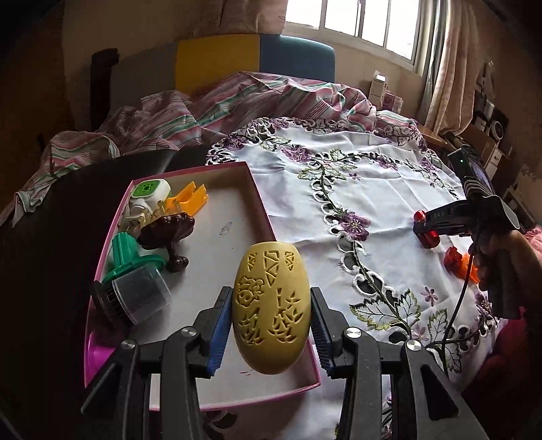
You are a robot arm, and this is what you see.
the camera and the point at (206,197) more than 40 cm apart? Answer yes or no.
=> no
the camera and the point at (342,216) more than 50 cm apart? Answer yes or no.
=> no
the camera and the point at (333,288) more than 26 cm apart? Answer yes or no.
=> no
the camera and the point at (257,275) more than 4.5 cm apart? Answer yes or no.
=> yes
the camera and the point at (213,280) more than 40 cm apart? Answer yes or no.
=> no
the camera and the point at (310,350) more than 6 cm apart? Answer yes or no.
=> yes
